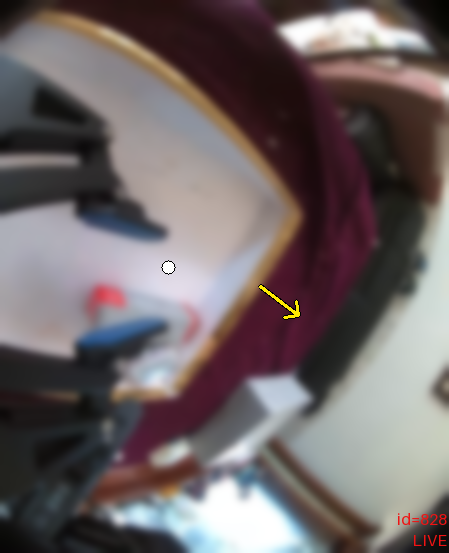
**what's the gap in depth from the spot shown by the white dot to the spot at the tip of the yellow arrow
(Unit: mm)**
~185 millimetres

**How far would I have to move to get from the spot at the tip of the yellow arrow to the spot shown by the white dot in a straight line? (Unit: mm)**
~272 millimetres

